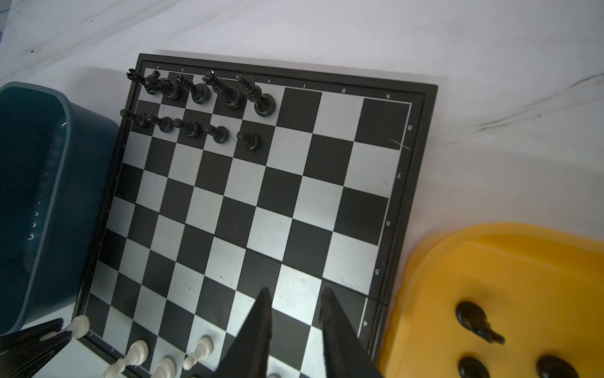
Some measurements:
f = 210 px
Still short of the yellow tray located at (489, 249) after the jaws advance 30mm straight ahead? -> Yes.
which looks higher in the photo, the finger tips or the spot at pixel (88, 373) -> The finger tips.
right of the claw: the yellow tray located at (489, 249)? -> Yes.
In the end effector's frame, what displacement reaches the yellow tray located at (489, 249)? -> Right: 146mm, then down: 26mm, then forward: 54mm.
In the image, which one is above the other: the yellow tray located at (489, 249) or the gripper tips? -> The yellow tray located at (489, 249).
